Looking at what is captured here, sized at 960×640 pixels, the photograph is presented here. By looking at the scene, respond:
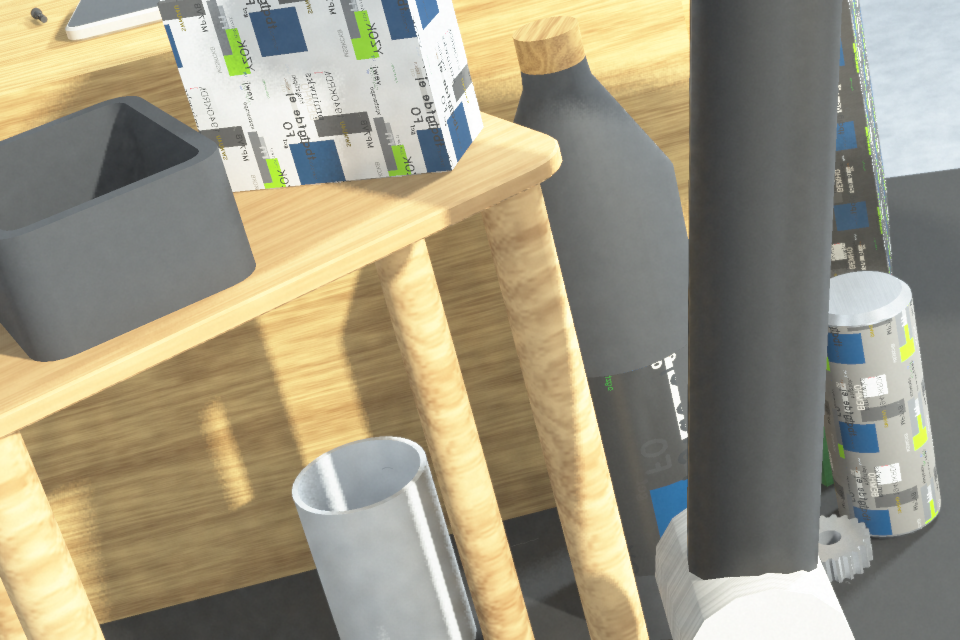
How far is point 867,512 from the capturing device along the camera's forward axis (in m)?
0.916

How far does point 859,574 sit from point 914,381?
0.338 ft

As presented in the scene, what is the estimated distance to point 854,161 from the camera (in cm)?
106.2

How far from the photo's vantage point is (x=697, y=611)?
2.001 ft

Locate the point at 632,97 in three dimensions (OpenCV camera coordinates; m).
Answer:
(0.079, -0.115, 0.922)

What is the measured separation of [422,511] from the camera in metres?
0.880

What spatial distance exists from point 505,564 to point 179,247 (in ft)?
1.036

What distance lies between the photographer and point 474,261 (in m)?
0.953

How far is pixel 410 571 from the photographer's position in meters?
0.883

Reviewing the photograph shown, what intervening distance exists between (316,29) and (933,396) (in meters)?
0.510

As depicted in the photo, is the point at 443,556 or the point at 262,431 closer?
the point at 443,556

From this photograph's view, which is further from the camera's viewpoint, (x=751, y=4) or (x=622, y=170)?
(x=622, y=170)

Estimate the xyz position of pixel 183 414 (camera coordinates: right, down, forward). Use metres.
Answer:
(-0.163, 0.052, 0.975)

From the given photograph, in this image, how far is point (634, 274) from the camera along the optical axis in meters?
0.805

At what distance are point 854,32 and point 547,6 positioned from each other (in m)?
0.239

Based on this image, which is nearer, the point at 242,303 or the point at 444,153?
the point at 242,303

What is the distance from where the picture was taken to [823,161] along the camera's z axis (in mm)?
549

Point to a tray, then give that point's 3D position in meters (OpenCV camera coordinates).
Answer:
(115, 235), at (-0.125, -0.029, 0.612)
